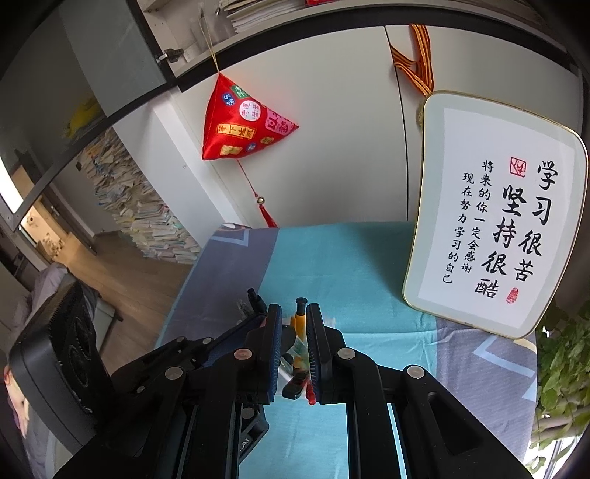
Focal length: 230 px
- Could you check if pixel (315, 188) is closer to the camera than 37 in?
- Yes
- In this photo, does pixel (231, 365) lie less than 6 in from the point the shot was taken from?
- Yes
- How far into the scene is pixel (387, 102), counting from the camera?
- 13.7 in
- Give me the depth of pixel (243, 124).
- 14.6 in
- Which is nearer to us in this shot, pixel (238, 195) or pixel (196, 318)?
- Pixel (196, 318)
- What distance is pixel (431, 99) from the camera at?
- 5.6 in
